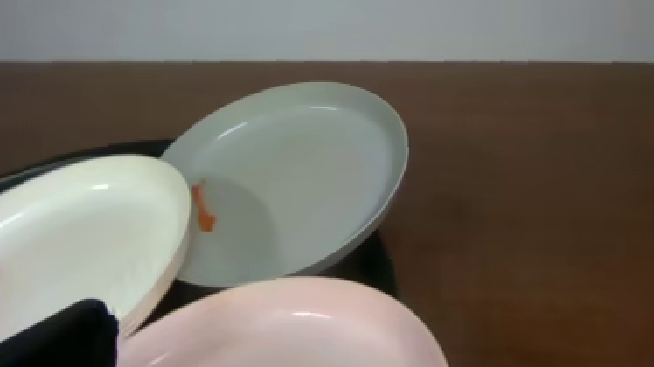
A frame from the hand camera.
What is the forward (approach-axis) distance from the jaw tips to the smeared plate near <296, 359>? I need it in millimetres. Reply in plain English.
132 millimeters in the pointing direction.
Q: lateral offset of the smeared plate near <296, 359> from the end effector's fingertips. I need it in millimetres. Reply in plain English.
43 millimeters left, approximately.
Where is the smeared plate near <296, 359> vertically relative to where my hand is pointing, in the wrist camera image? I need it in millimetres. Reply in plain English.
I'd say 148 millimeters down.
